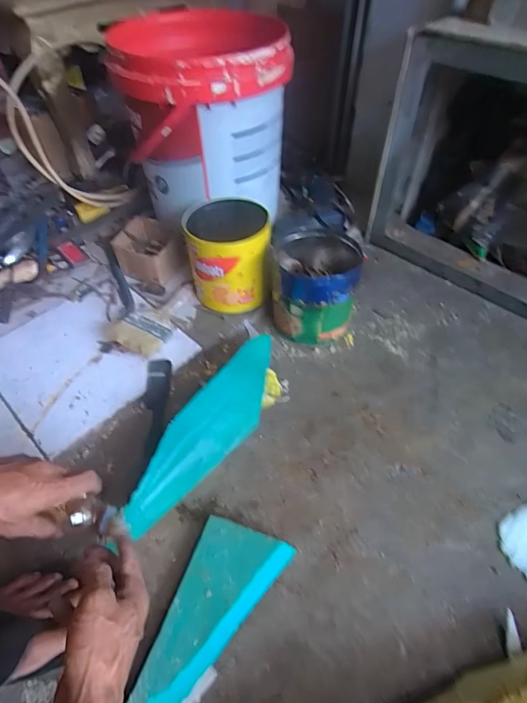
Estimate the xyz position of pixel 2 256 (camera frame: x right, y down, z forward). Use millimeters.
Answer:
(-543, -199, 839)

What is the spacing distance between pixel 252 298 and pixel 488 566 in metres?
0.533

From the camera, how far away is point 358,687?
0.424 m

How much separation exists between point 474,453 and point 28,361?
29.06 inches

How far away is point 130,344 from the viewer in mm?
688

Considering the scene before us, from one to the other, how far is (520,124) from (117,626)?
1.032m

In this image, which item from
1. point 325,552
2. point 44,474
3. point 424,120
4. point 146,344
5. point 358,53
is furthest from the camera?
point 358,53

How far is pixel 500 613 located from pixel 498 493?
15.0 centimetres

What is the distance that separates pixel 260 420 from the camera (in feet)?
2.063

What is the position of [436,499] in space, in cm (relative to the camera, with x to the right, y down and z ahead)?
(23.6, 20.2, 55.1)

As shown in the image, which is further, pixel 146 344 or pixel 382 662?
pixel 146 344

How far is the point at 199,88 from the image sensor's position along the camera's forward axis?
613 mm

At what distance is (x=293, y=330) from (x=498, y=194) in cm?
48.0

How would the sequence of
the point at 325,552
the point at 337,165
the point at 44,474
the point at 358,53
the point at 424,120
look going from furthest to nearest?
the point at 337,165, the point at 358,53, the point at 424,120, the point at 325,552, the point at 44,474

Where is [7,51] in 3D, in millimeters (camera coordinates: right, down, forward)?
(-548, -641, 862)

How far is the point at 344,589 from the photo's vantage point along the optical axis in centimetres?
48.6

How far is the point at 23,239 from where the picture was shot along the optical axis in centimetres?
83.4

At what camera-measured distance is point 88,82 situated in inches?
49.29

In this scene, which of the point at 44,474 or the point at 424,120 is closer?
the point at 44,474

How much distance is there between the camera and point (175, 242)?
2.654 ft

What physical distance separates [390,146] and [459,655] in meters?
0.808

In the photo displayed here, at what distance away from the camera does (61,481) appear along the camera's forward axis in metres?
0.437

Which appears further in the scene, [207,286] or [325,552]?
[207,286]
